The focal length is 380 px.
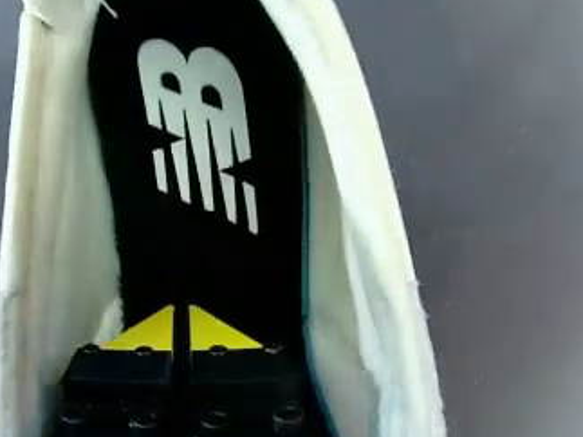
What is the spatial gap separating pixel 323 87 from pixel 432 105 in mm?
113

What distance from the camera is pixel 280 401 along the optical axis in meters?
0.072

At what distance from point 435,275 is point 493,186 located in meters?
0.051

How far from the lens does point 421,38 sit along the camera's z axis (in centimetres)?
16.1

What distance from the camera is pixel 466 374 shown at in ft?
0.546

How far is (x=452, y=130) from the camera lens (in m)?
0.163

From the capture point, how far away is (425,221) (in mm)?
161

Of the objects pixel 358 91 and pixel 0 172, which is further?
pixel 0 172

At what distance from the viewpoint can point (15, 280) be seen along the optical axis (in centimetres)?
6.3

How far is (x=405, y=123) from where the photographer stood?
0.524 ft

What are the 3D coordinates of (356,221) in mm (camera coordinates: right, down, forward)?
(13, 1, 74)

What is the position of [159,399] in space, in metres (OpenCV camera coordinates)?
(-0.023, 0.037, 0.066)

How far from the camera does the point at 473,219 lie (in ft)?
0.542

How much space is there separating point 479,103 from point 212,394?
0.551 ft

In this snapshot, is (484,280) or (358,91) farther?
(484,280)

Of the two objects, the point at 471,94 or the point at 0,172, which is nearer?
the point at 0,172

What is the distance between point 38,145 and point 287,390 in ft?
0.238

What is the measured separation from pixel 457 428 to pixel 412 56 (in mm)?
185

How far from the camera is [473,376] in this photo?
0.549 feet

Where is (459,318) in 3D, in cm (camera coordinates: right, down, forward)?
(8.2, 4.8, 16.5)
